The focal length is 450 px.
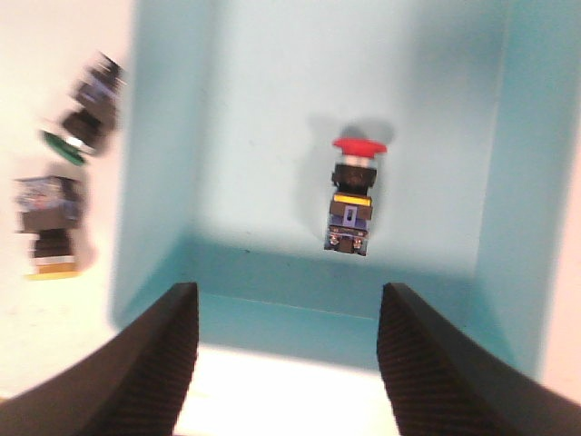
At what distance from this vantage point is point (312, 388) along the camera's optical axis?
0.348 meters

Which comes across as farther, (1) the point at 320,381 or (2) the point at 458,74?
(1) the point at 320,381

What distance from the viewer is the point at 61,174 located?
0.365 metres

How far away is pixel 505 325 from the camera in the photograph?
0.274 m

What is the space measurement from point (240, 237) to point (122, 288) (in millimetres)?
104

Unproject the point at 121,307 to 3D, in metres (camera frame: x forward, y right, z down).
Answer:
(0.263, -0.097, 0.059)

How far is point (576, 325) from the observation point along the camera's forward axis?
0.325 m

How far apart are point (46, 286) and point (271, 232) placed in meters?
0.194

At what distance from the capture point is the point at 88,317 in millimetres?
367

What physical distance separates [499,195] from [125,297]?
0.822ft

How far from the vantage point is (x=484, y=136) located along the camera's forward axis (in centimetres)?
31.8

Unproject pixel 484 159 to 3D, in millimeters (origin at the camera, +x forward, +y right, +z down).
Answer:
(319, 139, -34)

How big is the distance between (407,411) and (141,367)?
0.056 meters

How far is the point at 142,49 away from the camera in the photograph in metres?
0.248

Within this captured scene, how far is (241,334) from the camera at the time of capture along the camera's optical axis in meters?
0.272

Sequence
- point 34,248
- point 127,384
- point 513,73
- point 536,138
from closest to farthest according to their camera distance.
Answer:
point 127,384 → point 536,138 → point 513,73 → point 34,248

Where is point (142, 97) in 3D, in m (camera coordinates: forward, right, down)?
(0.255, -0.083, -0.062)

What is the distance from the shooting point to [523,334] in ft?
0.822

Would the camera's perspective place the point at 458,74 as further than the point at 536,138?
Yes

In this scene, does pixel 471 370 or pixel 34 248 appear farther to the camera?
pixel 34 248

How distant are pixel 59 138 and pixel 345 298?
0.242 m

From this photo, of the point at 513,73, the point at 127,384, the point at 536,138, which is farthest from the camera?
the point at 513,73

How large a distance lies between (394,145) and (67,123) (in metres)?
0.237
